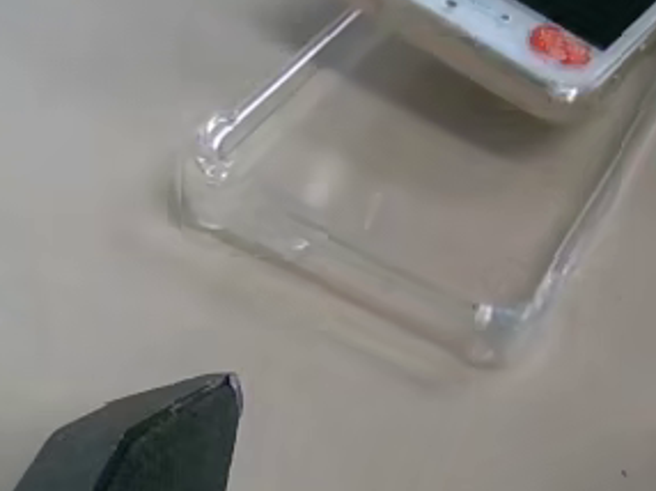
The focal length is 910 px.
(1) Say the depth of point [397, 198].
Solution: 153 millimeters.
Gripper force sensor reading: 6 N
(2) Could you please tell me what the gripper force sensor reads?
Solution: It reads 6 N.
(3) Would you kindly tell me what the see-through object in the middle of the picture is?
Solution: It is a clear plastic case, like one for a phone.
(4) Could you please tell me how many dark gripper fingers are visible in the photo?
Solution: There is one dark gripper finger visible.
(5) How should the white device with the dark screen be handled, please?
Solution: Please hold it gently by its edges and avoid pressing on the screen.
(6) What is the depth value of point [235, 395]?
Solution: 97 millimeters.
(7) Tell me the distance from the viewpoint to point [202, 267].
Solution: 138 millimeters.
